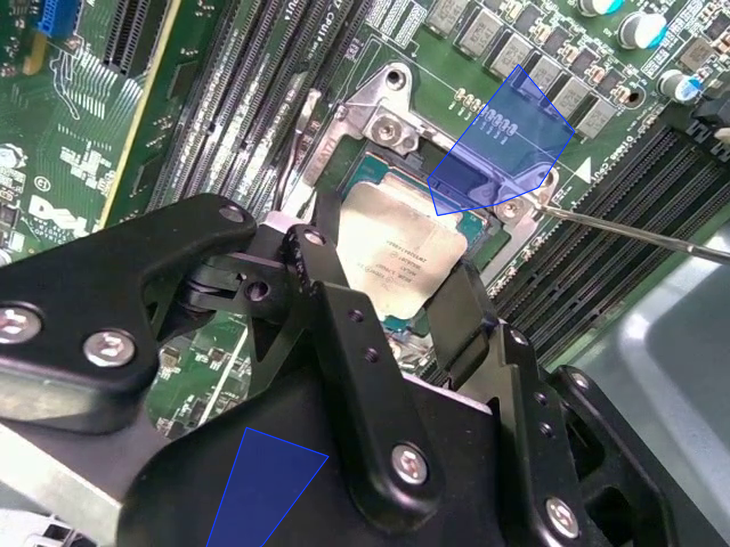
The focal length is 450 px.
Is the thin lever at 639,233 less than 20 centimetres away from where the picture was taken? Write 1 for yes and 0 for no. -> 1
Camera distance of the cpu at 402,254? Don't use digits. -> fifteen centimetres
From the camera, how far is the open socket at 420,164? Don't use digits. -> fourteen centimetres
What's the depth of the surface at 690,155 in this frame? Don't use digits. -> fourteen centimetres
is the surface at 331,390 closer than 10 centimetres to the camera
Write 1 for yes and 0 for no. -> 1
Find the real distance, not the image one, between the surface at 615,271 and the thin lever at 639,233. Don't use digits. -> five centimetres
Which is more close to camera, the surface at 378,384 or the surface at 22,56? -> the surface at 378,384
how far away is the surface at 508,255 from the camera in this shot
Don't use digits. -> sixteen centimetres
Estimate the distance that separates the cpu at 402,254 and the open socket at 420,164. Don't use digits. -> three centimetres
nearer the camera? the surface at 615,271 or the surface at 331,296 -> the surface at 331,296
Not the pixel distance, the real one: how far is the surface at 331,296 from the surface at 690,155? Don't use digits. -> twelve centimetres
